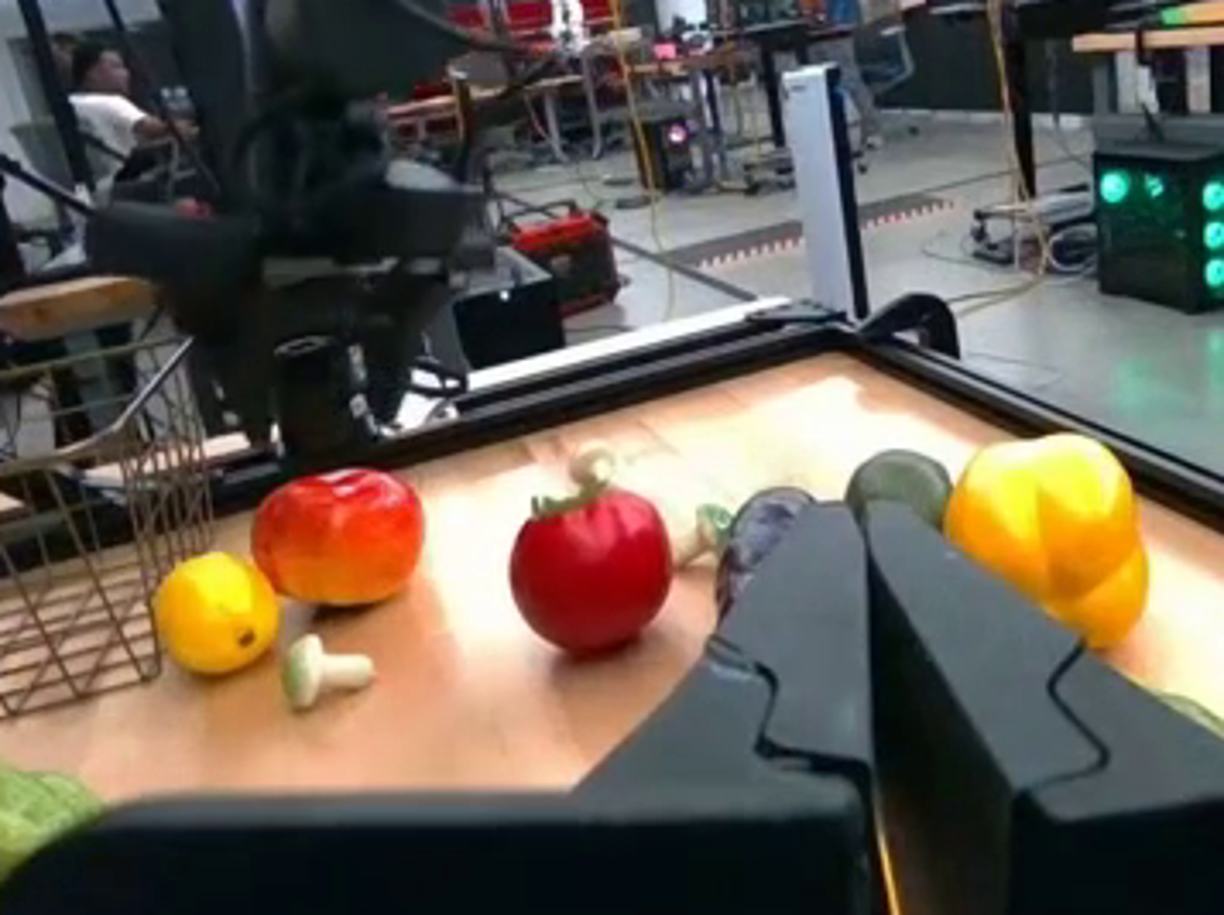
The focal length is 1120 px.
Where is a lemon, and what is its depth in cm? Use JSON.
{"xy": [214, 601], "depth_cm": 49.7}
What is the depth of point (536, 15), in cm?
503.9
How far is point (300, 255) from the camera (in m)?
0.51
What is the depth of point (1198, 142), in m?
3.44
